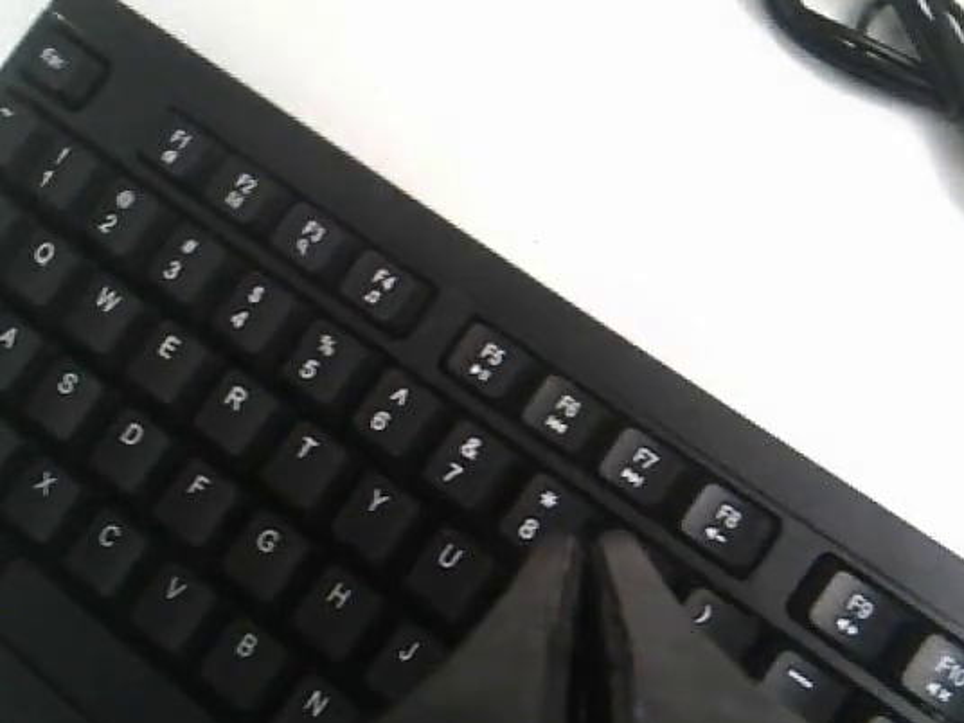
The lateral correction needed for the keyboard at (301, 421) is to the left.
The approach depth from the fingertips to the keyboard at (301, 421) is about 7cm.
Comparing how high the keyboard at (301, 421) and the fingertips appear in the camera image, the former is higher.
